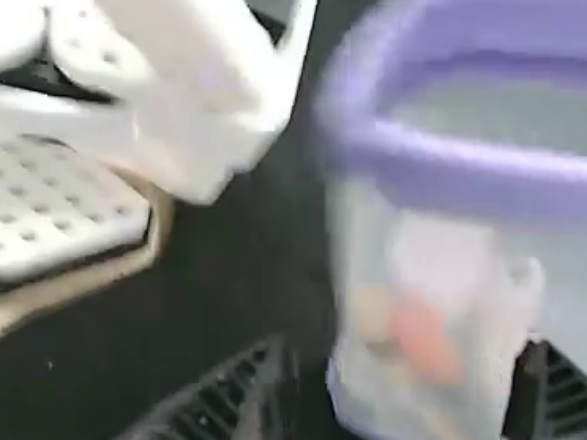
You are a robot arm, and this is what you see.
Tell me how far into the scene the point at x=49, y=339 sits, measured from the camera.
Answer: Maybe 0.255 metres.
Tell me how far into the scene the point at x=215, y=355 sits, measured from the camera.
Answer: Maybe 0.273 metres.
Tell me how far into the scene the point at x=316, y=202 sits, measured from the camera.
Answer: Maybe 0.309 metres.
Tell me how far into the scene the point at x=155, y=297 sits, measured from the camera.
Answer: Maybe 0.273 metres.
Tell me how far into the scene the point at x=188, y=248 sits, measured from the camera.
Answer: Maybe 0.284 metres.
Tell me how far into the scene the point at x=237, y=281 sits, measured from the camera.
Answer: Maybe 0.286 metres.
